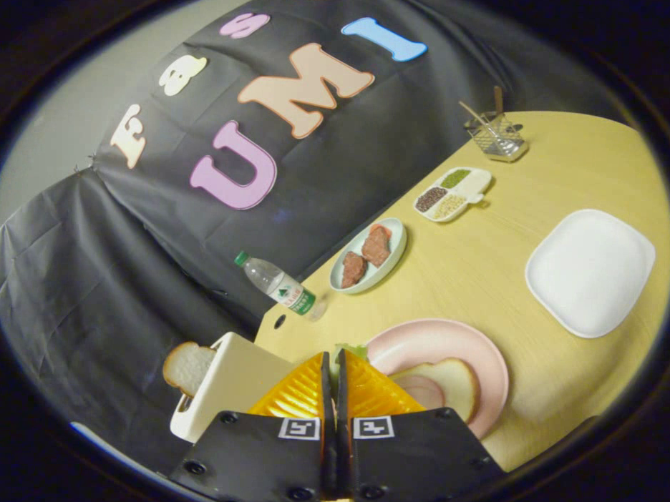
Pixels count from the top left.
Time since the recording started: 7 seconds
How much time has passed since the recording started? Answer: 7 seconds have passed since the recording started.
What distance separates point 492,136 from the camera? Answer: About 32.4 centimetres
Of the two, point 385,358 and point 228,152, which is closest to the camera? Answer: Point 385,358
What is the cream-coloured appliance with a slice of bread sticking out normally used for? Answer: It is normally used for toasting bread.
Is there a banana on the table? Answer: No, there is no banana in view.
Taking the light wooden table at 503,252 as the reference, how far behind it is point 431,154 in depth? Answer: About 42.6 centimetres
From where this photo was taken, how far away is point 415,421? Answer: About 5.8 centimetres
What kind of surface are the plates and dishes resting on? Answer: They are resting on a light yellow, wood-like tabletop.
